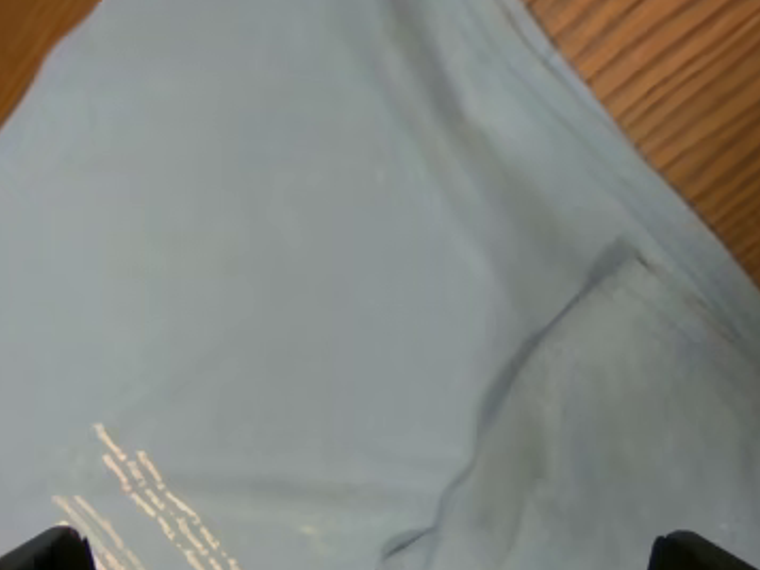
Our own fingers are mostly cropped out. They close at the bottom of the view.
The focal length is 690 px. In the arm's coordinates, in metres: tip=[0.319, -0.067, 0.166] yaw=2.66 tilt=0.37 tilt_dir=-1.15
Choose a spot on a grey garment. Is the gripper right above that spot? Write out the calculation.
Grey garment: at (296, 198)
Spot straight below the gripper: (508, 319)
Offset right in the image ≈ -0.086 m
Offset up in the image ≈ 0.043 m
Image right, in the arm's axes = (cos(yaw), sin(yaw)) = (cos(2.66), sin(2.66)) = (-0.886, 0.463)
Image up, in the arm's axes = (-sin(yaw), cos(yaw)) = (-0.463, -0.886)
Move = offset right · image right + offset up · image up = -0.086 · (-0.886, 0.463) + 0.043 · (-0.463, -0.886) = (0.056, -0.078) m
Goal = tip + move = (0.319, -0.067) + (0.056, -0.078) = (0.375, -0.145) m
Distance to move = √(0.056² + (-0.078)²) = 0.096 m
Lined up (within 0.02 m)? 0.096 ≥ 0.02, so no
